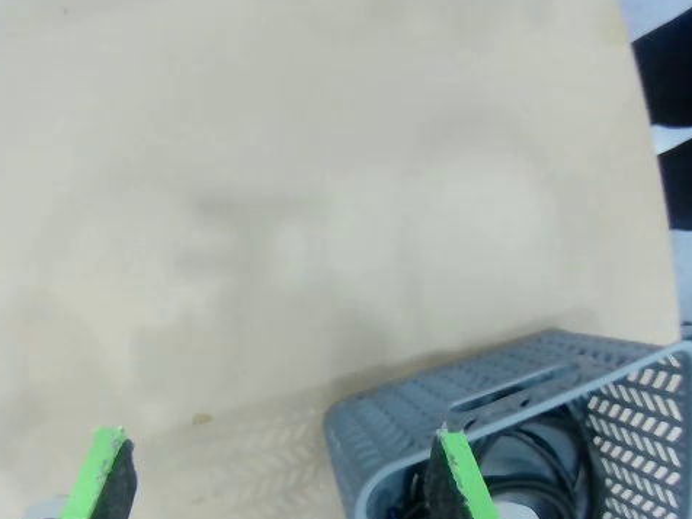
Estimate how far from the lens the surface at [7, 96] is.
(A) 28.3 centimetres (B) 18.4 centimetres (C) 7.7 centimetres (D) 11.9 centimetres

(A)

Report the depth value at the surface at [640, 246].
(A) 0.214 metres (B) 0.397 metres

(B)

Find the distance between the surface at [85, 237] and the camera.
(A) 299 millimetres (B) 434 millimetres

(A)

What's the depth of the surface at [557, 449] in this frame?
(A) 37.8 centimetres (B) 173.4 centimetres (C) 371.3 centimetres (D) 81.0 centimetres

(A)

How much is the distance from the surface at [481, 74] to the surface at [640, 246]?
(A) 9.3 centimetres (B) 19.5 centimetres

(B)

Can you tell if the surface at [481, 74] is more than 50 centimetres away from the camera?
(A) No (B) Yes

(A)

